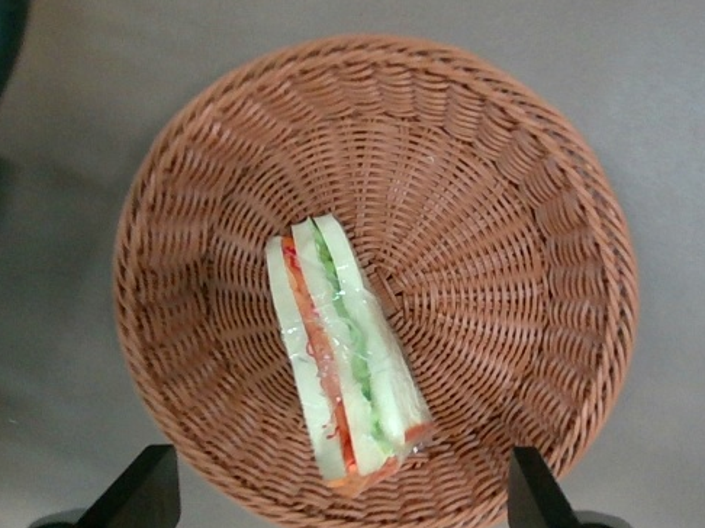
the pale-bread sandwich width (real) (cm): 5.3
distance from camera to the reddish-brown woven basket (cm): 33.0
